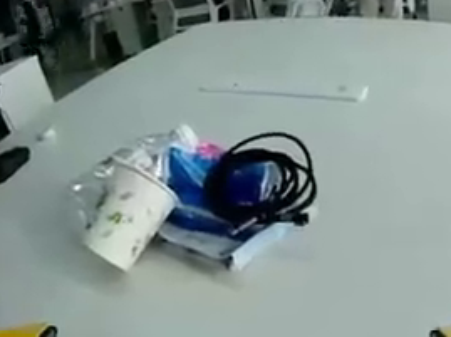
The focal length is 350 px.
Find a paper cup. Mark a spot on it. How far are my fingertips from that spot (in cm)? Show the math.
Where the fingertips would meet: pixel (263, 322), depth ≈ 12.8 cm
Paper cup: pixel (136, 203), depth ≈ 29.2 cm
Forward = object depth - fingertip depth = 29.2 - 12.8 = 16.4 cm
Right of the fingertips ≈ -9.4 cm
Down from the fingertips ≈ -3.4 cm
Straight-line distance = √(forward² + right² + down²) = √(16.4² + (-9.4)² + (-3.4)²) = 19.2 cm
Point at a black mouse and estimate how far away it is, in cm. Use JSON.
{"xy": [2, 168], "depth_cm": 52.5}
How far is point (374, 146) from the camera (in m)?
0.40
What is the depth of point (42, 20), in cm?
434.9
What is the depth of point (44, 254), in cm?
35.3
